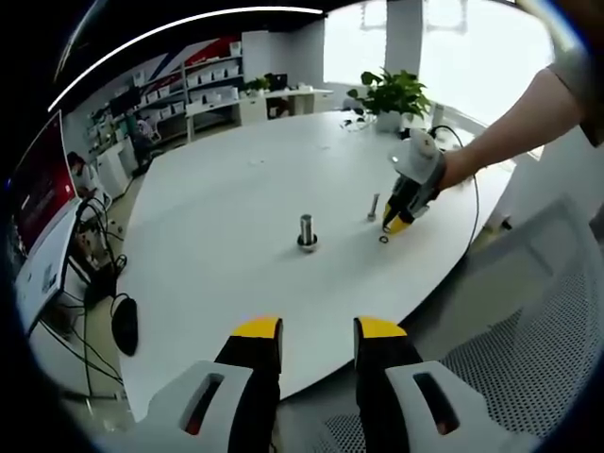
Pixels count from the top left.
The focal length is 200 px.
- Tell me if the table at (236,198) is farther away than the point at (450,104).
(A) Yes (B) No
- B
- What's the 3D distance the point at (177,135) to the point at (233,231)?
(A) 31 ft (B) 17 ft
- B
- How far from the camera would you say the point at (177,135) is?
(A) 12 ft (B) 5 ft
- A
- I want the depth gap: how far behind the point at (390,351) is the point at (392,84)?
(A) 1 ft (B) 2 ft (C) 6 ft (D) 4 ft
- B
- What's the 3D distance the table at (236,198) to the point at (435,85)?
(A) 10 ft (B) 20 ft
- A
- Give me the range from the camera to the point at (435,85).
(A) 3 ft (B) 1 ft (C) 6 ft
- C
- So how far away from us is the point at (328,76) in this picture?
(A) 23 ft (B) 33 ft (C) 16 ft (D) 11 ft
- D
- What is the true 3D distance from the point at (392,84) to the point at (328,76)?
(A) 8 ft (B) 17 ft (C) 12 ft
- C
